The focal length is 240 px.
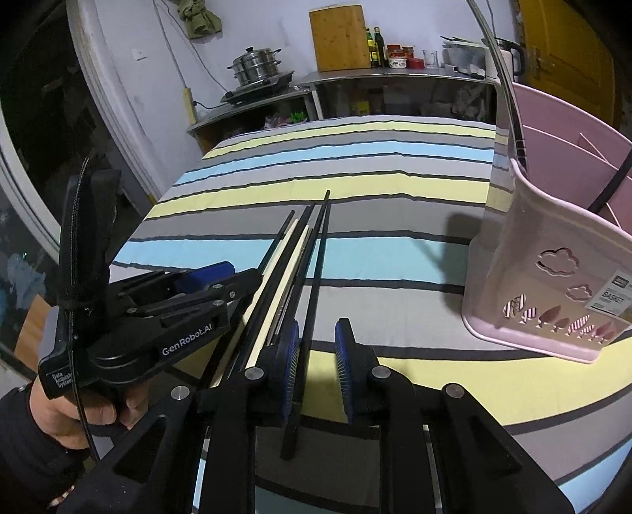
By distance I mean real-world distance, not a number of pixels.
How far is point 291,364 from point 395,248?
0.456 ft

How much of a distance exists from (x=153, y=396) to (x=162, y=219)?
28.8cm

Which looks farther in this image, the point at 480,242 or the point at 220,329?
the point at 480,242

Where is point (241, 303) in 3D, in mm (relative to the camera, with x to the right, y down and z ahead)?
(-61, 32, 197)

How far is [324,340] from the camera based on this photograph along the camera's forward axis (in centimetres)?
15.9

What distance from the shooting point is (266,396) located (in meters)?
0.071

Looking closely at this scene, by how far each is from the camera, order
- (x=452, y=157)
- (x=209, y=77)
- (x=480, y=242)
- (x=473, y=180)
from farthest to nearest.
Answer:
(x=209, y=77), (x=452, y=157), (x=473, y=180), (x=480, y=242)

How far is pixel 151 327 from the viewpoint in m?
0.098

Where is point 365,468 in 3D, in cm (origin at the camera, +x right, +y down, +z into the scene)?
(2.9, 11.4, 9.9)

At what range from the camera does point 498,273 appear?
3.91 inches

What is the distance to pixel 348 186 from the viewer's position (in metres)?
0.265

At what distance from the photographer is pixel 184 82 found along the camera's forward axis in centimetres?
95.3

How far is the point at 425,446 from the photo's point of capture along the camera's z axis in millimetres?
44

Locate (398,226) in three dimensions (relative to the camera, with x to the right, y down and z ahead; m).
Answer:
(0.076, -0.035, 0.208)

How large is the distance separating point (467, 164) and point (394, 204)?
14.1 cm

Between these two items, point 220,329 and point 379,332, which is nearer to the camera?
point 220,329

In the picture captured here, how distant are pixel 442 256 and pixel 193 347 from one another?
0.186 m

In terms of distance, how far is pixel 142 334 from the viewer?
0.303 feet

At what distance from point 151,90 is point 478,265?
56.85 inches

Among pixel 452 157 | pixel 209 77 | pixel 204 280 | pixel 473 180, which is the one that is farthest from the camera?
pixel 209 77

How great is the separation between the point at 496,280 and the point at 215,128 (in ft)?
5.110

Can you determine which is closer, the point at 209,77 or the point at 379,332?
the point at 379,332

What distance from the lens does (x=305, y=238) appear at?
0.744 feet
